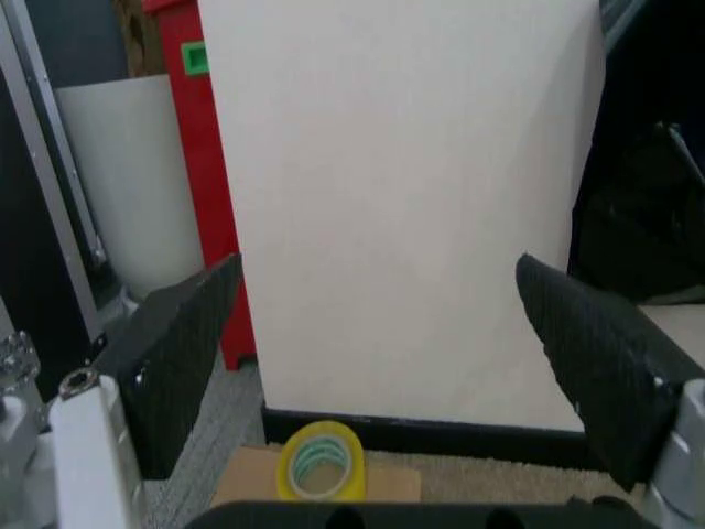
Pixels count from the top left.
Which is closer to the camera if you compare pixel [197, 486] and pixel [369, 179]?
Pixel [369, 179]

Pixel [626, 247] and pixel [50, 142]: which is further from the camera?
Pixel [50, 142]

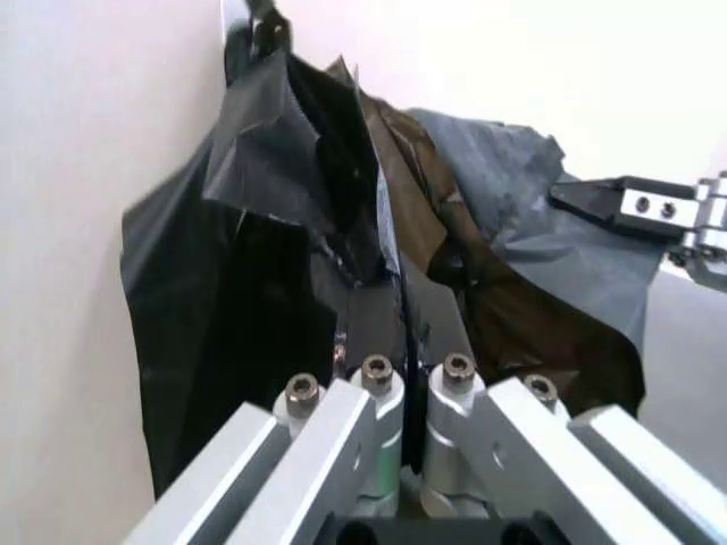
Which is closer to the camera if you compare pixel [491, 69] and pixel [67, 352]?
Pixel [67, 352]

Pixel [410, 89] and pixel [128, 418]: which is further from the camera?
Pixel [410, 89]

